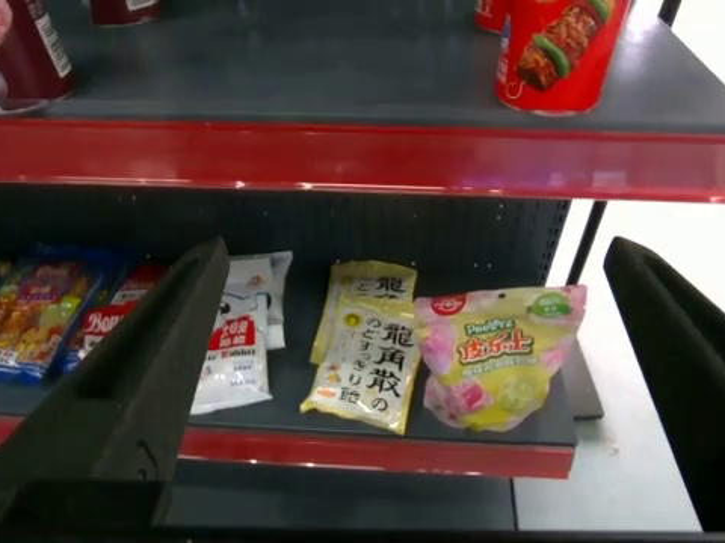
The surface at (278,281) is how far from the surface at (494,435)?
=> 37.0 centimetres
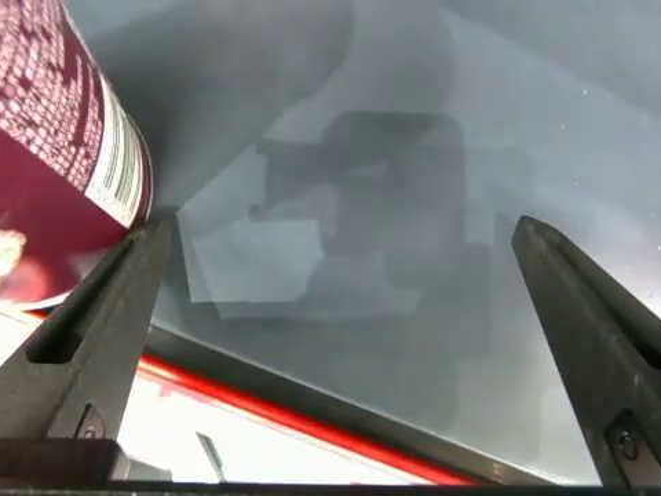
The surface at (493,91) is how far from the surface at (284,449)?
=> 14.2 centimetres
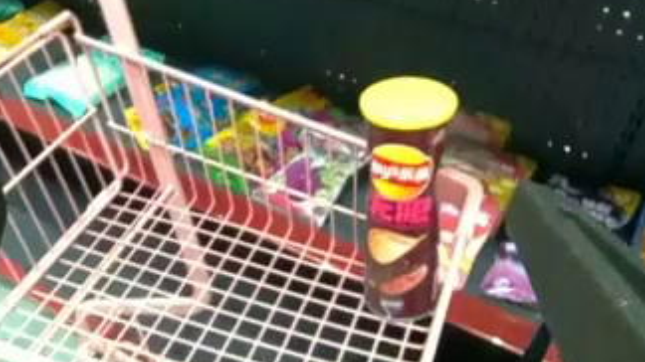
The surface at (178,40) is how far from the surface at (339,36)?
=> 29.6 centimetres
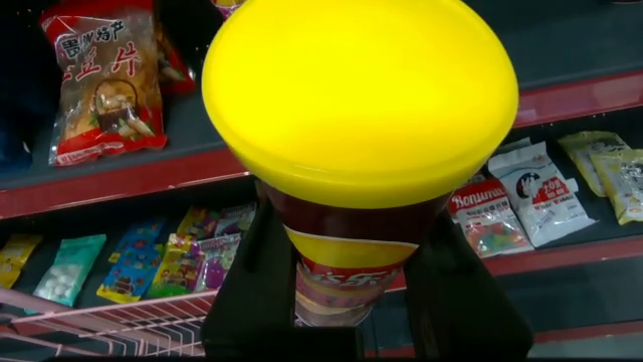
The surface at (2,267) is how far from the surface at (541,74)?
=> 127.4 centimetres
